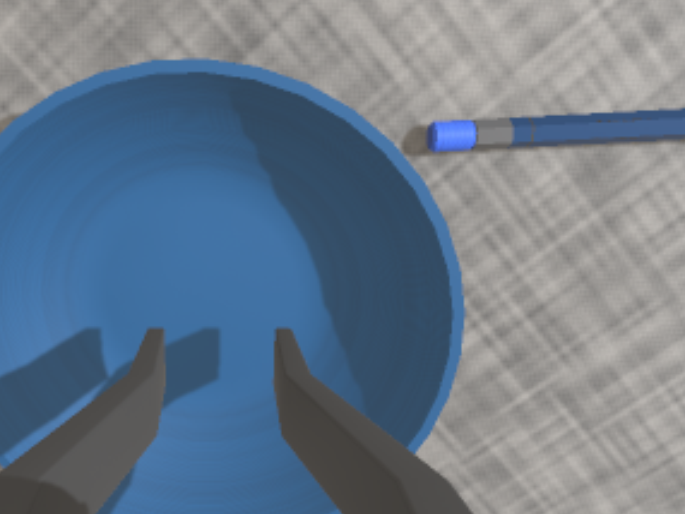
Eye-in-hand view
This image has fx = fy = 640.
**Question:** For my depth test, please say which of the point at x=479, y=404 and the pencil @ x=638, y=126 is the farther object.
**Answer:** point at x=479, y=404

**Question:** Is the point at x=445, y=455 more remote from the camera than the bowl @ x=210, y=260? Return a boolean.
**Answer:** True

**Question:** In this picture, how far from the camera is the point at x=304, y=277, in inches? Round it. Number only.
**Answer:** 8

**Question:** Range to the point at x=356, y=318, in inches? Round it. Number only.
**Answer:** 8

**Question:** Determine the distance from the bowl @ x=210, y=260 to the pencil @ x=638, y=126. [inches] Round it. Number only.
**Answer:** 5

